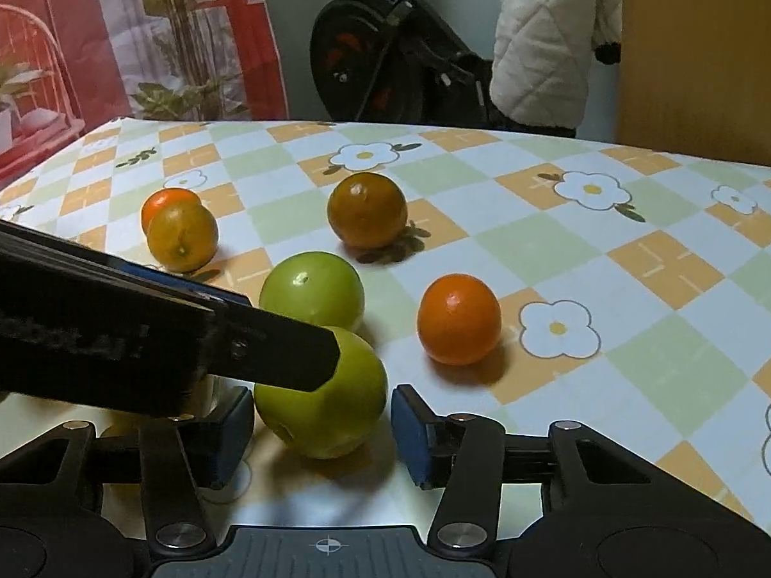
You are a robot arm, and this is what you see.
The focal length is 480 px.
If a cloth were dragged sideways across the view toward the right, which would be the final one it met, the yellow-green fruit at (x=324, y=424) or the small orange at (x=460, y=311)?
the small orange
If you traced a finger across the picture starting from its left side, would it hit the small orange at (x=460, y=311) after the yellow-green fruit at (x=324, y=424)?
yes
